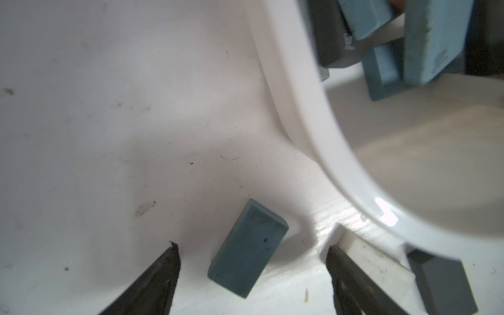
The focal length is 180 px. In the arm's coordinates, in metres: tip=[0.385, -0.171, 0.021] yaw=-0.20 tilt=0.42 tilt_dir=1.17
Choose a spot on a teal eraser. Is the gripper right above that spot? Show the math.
Teal eraser: pixel (247, 248)
Going straight down, the gripper lands at: (251, 253)
Gap right in the picture: about -0.002 m
Gap up in the picture: about 0.005 m
Picture right, in the arm's axes = (cos(yaw), sin(yaw)) = (cos(-0.20), sin(-0.20)) = (0.980, -0.199)
Picture up, in the arm's axes = (-sin(yaw), cos(yaw)) = (0.199, 0.980)
Move = gap right * picture right + gap up * picture up = -0.002 * (0.980, -0.199) + 0.005 * (0.199, 0.980) = (-0.001, 0.005) m
New position = tip + move = (0.385, -0.171) + (-0.001, 0.005) = (0.384, -0.166) m
Length of the move = sqrt((-0.001)^2 + 0.005^2) = 0.005 m
Lined up (within 0.02 m)? 0.005 < 0.02, so yes
